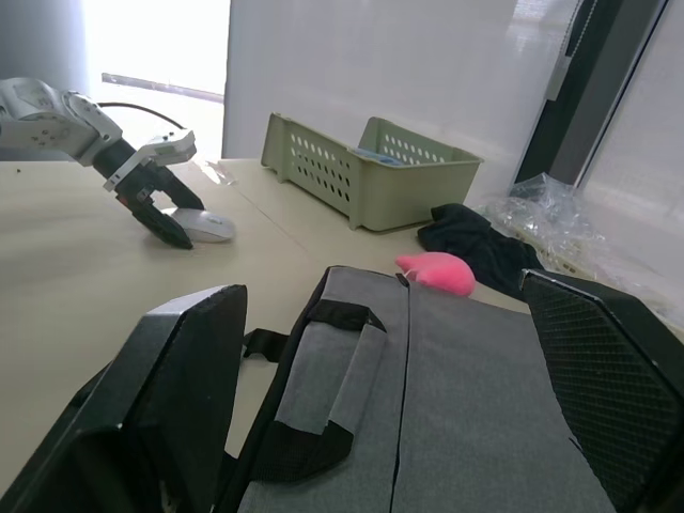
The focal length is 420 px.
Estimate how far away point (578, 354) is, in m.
0.078
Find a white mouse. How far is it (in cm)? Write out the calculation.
Location: (205, 227)
Edges: (195, 241), (200, 210)
Size in pixels = √((200 - 195)² + (241 - 210)²) = 31 px
Physical size ≈ 4.2 cm
Distance from the camera = focal length · physical size / size in pixels = 420 · 4.2 / 31 = 56.9 cm
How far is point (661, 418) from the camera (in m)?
0.059
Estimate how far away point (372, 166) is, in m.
0.612
